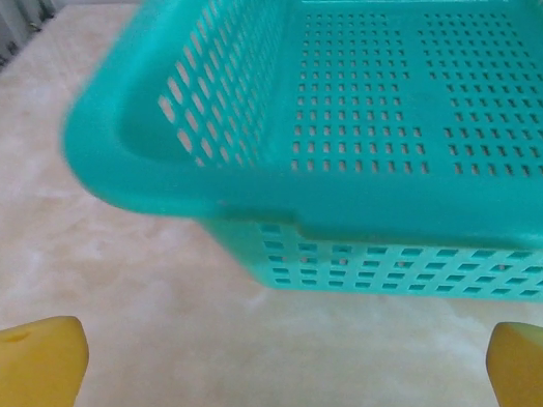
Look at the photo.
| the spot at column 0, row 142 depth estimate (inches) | 10.7 |
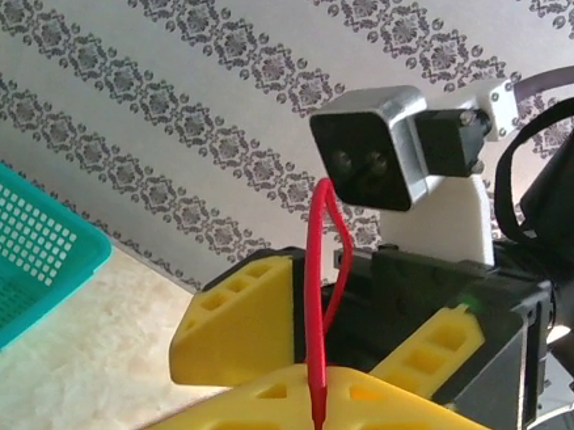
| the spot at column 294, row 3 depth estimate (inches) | 25.6 |
